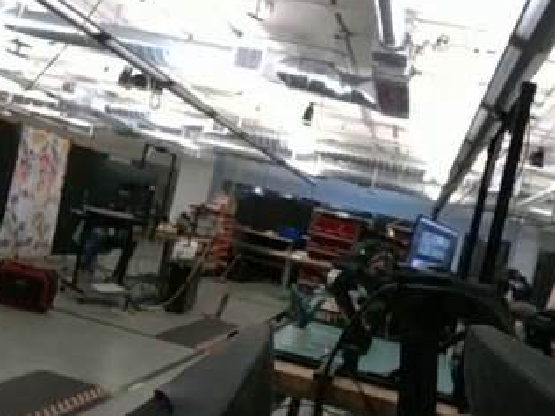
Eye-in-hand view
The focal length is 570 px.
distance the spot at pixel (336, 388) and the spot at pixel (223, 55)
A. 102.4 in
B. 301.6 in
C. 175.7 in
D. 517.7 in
C
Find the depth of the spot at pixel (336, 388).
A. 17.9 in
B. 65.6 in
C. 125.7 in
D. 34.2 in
B
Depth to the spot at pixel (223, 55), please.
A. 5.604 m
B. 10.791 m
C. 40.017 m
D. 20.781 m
A
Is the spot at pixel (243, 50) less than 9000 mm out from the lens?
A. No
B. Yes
B
